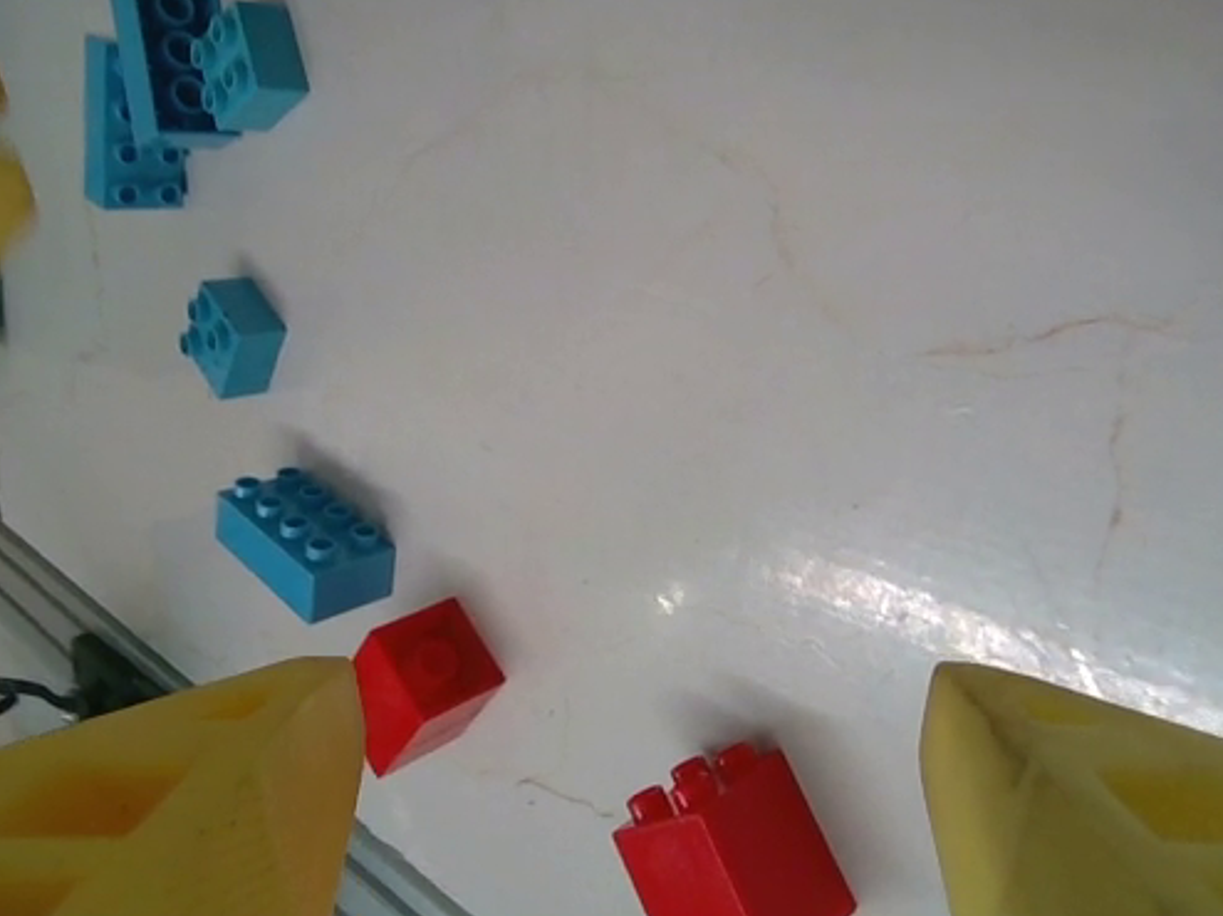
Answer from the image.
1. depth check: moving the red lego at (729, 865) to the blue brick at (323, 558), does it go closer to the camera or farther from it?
Farther.
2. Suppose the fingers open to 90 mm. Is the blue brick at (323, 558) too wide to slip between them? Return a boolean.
False
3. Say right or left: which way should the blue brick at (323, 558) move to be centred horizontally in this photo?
Right.
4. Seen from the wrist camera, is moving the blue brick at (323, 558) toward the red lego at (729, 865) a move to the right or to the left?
Right.
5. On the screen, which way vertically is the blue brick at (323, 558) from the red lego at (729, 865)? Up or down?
Up.
